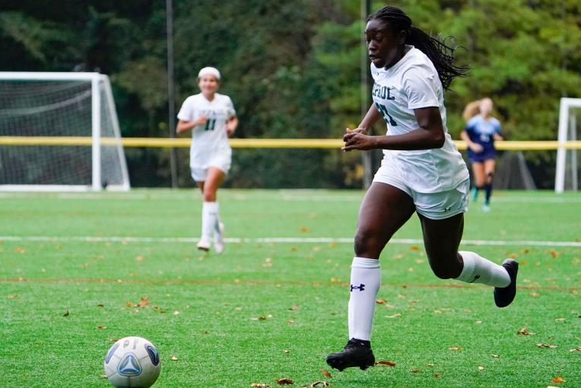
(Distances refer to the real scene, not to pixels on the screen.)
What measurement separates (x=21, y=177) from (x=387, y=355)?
5097 centimetres

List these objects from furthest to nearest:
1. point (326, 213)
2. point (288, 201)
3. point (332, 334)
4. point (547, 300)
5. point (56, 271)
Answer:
point (288, 201)
point (326, 213)
point (56, 271)
point (547, 300)
point (332, 334)

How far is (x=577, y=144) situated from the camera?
60710mm

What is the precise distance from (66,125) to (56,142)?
17.6 feet

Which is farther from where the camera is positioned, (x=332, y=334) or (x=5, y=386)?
(x=332, y=334)

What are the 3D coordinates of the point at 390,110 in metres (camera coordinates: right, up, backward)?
(0.54, 0.45, -11.48)

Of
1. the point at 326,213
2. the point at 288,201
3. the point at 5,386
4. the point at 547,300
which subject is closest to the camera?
the point at 5,386

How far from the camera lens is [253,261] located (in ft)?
75.6

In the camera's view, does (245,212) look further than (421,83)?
Yes

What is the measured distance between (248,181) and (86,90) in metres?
12.6

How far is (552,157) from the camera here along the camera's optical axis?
75.3 m

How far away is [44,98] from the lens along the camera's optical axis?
65320 mm

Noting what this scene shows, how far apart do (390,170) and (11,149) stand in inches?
2029

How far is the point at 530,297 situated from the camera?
56.6ft

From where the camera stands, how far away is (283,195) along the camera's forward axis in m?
59.3

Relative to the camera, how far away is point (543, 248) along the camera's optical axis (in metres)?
25.9

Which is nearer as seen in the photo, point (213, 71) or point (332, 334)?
point (332, 334)

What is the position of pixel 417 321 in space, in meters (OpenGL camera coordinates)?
(0.89, -0.89, -14.74)

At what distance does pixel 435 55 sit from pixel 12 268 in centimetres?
1007

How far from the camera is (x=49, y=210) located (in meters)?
41.7

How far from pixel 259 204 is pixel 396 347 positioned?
3578 centimetres

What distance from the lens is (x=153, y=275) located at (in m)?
20.3

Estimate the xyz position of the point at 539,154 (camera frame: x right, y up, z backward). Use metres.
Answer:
(8.82, 1.40, -75.02)
